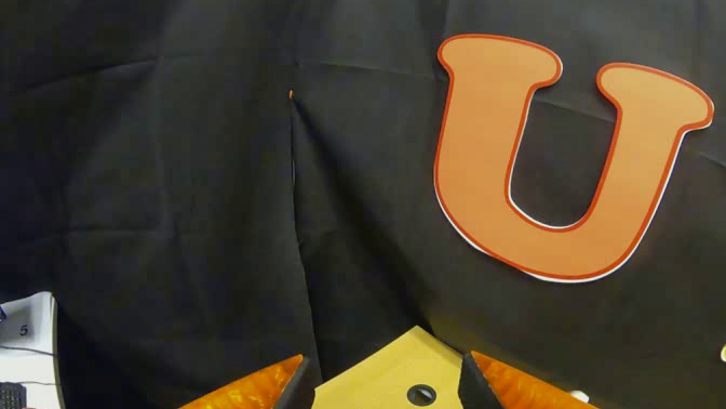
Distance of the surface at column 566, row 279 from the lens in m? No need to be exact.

0.32 m

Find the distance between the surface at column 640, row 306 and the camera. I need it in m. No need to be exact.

0.26 m

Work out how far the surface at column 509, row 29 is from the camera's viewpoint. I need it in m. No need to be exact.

0.30 m

